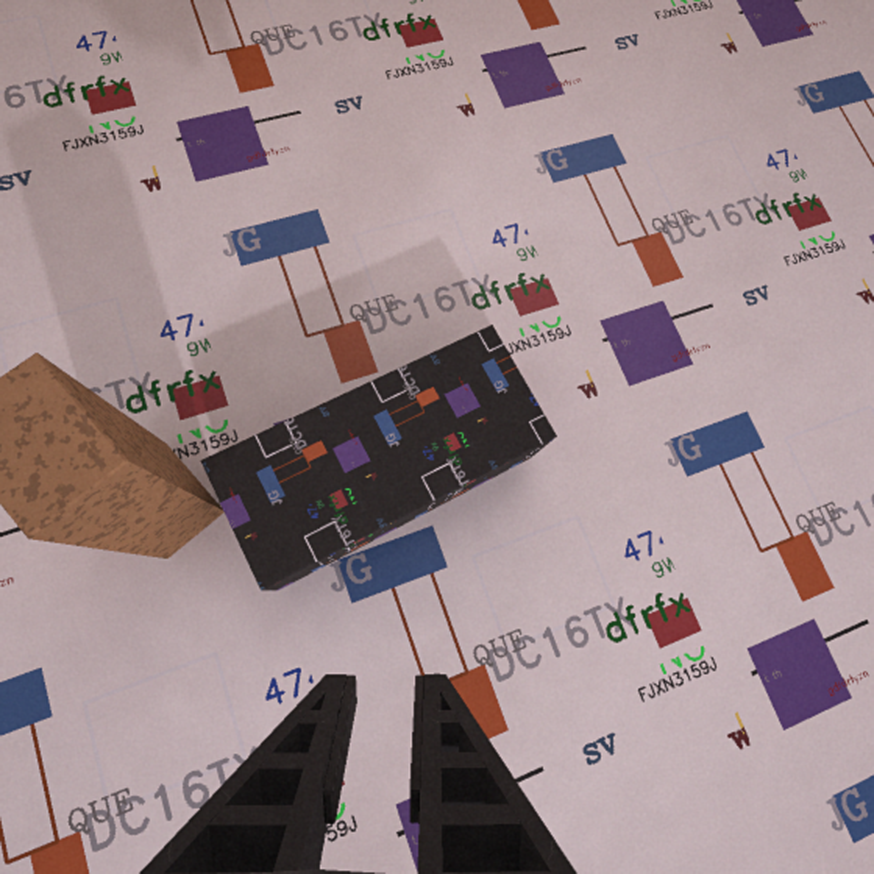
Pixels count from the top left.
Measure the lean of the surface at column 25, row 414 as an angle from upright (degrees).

Around 90°

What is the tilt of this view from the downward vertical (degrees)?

Around 15°

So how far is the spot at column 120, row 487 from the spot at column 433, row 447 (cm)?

Around 14 cm

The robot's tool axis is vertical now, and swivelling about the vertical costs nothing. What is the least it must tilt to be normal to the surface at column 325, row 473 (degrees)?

Around 0°

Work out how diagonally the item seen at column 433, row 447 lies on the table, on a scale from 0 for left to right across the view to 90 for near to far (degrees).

Around 28°

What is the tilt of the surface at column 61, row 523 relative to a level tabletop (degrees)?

Around 89°

